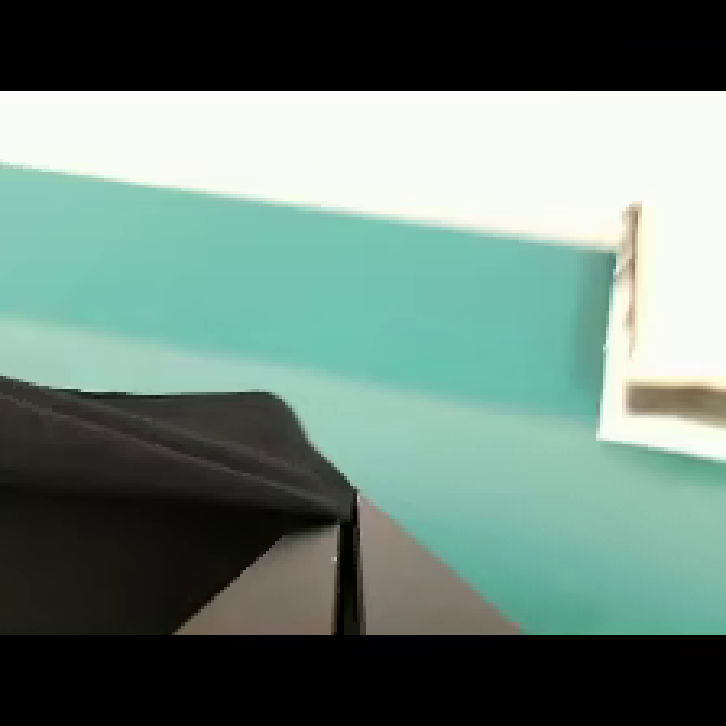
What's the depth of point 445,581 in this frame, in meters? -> Somewhere near 0.120m.
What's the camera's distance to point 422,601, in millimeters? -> Maybe 110mm.
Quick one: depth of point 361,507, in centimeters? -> The depth is 15.5cm.
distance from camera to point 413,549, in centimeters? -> I'd estimate 13.5cm.
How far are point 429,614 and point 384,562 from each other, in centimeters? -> It's about 2.1cm.
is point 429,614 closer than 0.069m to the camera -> No.
